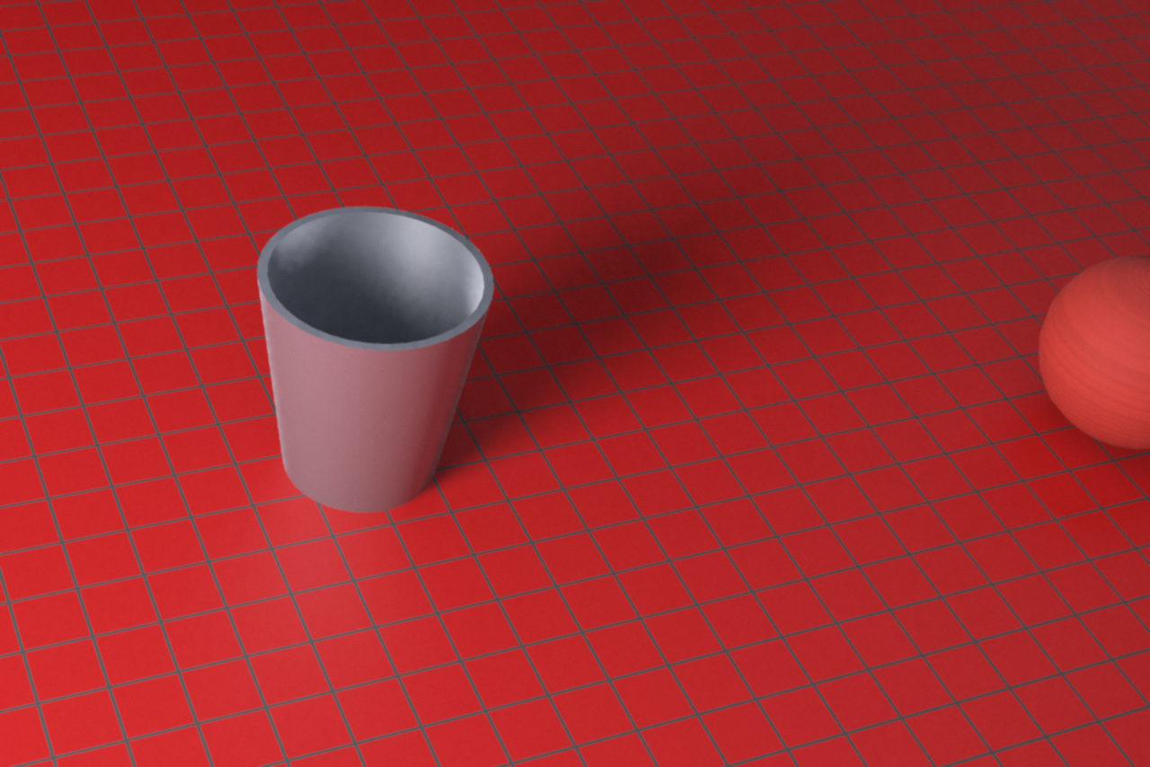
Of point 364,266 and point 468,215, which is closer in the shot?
point 364,266

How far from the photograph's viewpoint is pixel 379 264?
1.990ft

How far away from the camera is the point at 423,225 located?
597 mm

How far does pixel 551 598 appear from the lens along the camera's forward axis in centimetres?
58.5

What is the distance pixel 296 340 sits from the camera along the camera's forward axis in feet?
1.81

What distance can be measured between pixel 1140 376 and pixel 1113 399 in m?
0.01

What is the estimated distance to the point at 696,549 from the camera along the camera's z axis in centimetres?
61.0

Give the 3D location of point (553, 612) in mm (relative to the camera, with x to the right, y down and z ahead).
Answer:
(-6, 70, 581)

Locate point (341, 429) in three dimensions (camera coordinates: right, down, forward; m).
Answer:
(-0.070, 0.014, 0.572)

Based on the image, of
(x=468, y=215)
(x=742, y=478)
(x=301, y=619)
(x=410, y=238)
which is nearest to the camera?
(x=301, y=619)

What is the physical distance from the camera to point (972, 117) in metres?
0.84

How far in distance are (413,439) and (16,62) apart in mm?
297

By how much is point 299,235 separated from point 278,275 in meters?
0.01

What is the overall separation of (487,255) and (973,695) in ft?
0.82

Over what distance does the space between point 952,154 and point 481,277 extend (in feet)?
1.02

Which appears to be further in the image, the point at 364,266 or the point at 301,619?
the point at 364,266

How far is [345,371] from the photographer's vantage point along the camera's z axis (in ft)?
1.81

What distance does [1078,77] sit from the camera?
0.89 metres

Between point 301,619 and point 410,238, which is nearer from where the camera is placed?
point 301,619

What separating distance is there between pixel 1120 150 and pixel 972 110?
0.07 m

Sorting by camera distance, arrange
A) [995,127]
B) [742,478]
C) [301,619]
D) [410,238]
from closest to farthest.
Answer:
[301,619], [410,238], [742,478], [995,127]

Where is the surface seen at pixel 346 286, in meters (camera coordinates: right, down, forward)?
(-0.073, -0.031, 0.609)

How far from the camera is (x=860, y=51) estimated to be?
0.88 meters
